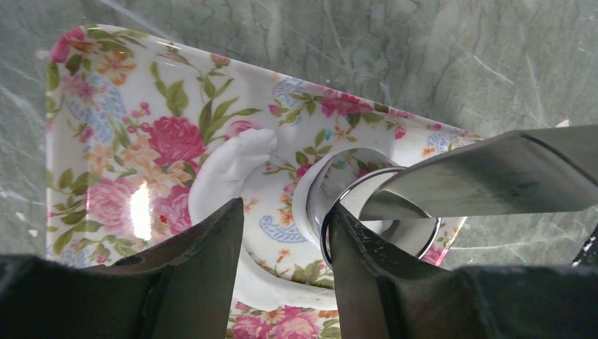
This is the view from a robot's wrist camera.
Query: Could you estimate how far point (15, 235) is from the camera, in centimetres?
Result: Point (15, 235) lies at roughly 15.8 centimetres from the camera.
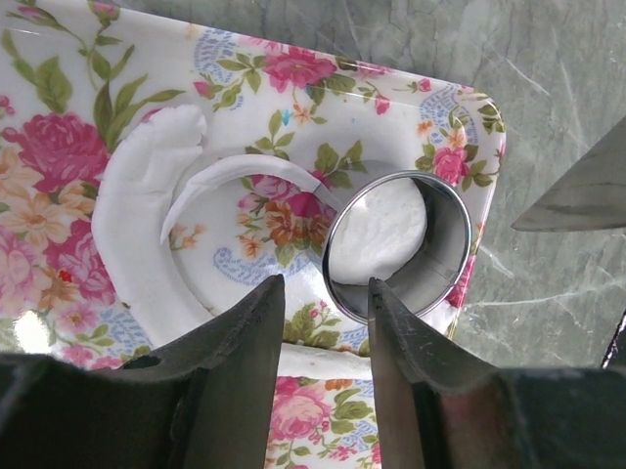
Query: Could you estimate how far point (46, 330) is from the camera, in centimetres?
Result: Point (46, 330) lies at roughly 16.3 centimetres from the camera.
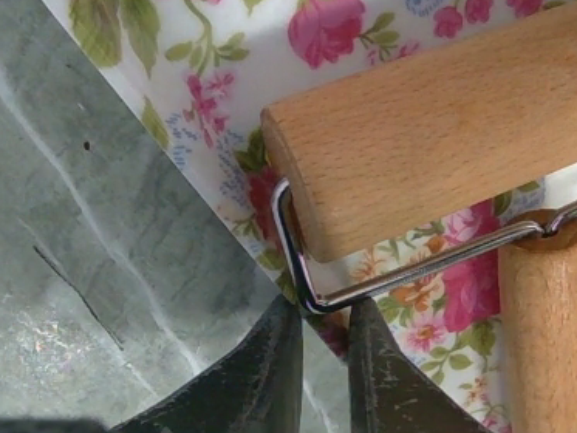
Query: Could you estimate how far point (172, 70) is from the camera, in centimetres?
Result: Point (172, 70) lies at roughly 12.1 centimetres from the camera.
